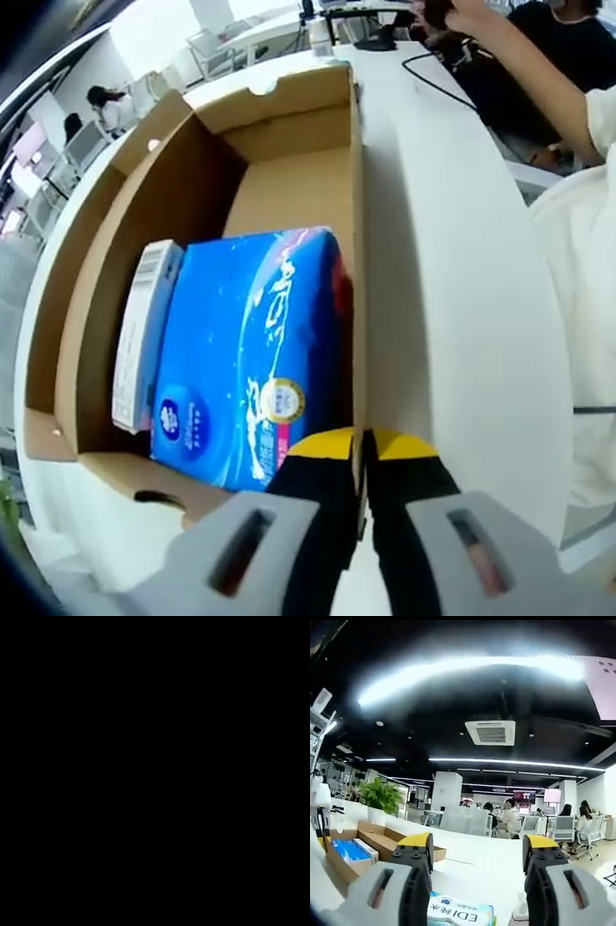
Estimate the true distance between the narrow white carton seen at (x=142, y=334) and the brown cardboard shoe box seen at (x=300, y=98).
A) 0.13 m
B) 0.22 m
B

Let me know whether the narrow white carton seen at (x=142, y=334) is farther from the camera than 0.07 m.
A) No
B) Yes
B

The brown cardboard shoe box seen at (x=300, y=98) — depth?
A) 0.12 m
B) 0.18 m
B

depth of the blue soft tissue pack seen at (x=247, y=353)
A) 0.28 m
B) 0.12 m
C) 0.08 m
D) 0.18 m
B

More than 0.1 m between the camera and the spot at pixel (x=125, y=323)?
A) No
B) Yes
B

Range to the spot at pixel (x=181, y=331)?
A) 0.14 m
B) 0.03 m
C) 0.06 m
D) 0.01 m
A

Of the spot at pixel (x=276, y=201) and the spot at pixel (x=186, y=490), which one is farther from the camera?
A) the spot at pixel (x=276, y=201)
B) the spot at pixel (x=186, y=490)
A

